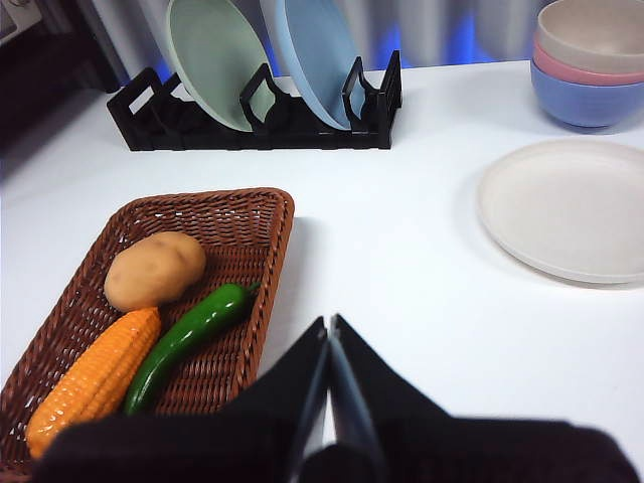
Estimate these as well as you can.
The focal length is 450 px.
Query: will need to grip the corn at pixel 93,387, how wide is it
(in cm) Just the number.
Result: 4.7
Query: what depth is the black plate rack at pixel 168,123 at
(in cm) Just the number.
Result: 65.9
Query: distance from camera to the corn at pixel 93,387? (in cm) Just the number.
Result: 32.8
